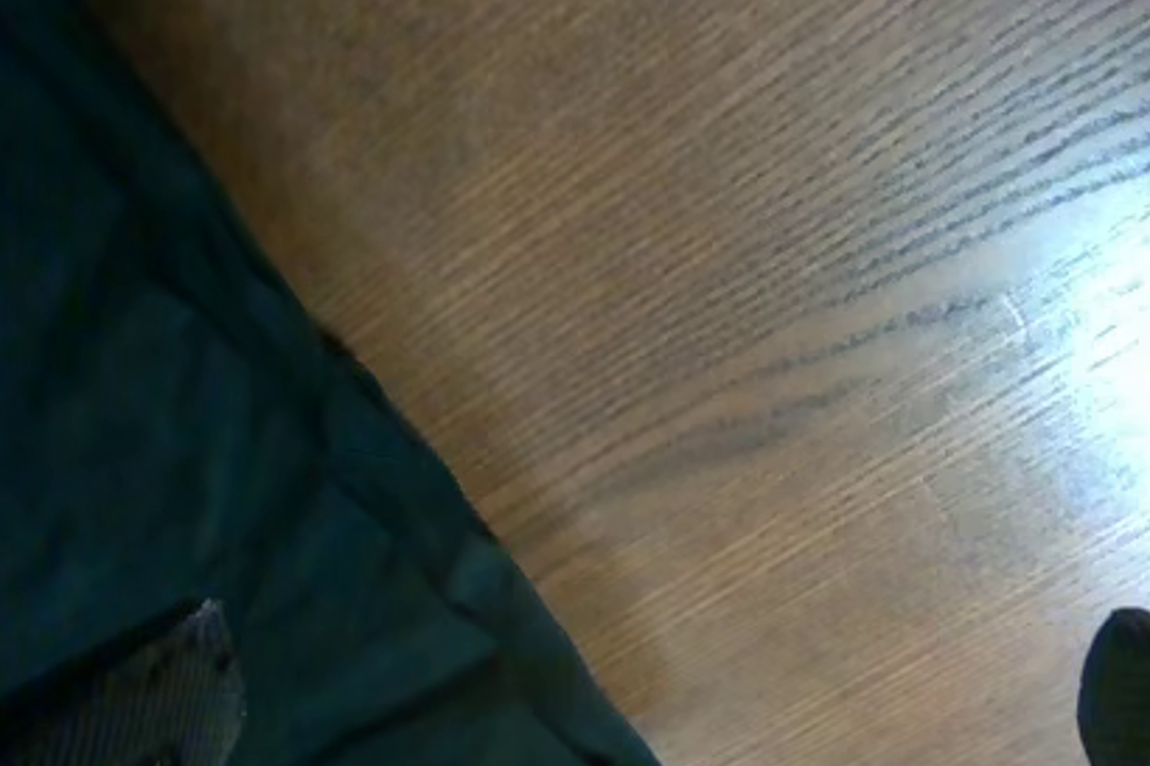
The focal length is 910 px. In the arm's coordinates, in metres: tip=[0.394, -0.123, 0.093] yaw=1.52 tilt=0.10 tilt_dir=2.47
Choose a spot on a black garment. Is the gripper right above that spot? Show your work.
Black garment: pixel (85, 447)
Spot straight below the gripper: (635, 317)
Gap right in the image: about -0.114 m
Gap up in the image: about -0.024 m
Image right, in the arm's axes = (cos(yaw), sin(yaw)) = (cos(1.52), sin(1.52)) = (0.051, 0.999)
Image up, in the arm's axes = (-sin(yaw), cos(yaw)) = (-0.999, 0.051)
Move = gap right * image right + gap up * image up = -0.114 * (0.051, 0.999) + (-0.024) * (-0.999, 0.051) = (0.018, -0.115) m
Goal = tip + move = (0.394, -0.123) + (0.018, -0.115) = (0.412, -0.238) m
Distance to move = sqrt(0.018^2 + (-0.115)^2) = 0.116 m
Lined up (within 0.02 m)? 0.116 >= 0.02, so no
